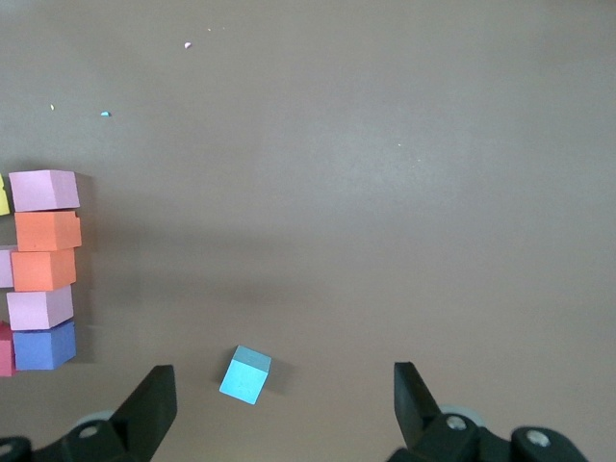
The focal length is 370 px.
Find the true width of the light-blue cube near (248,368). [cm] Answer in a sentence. For the light-blue cube near (248,368), the width is 5.9 cm.
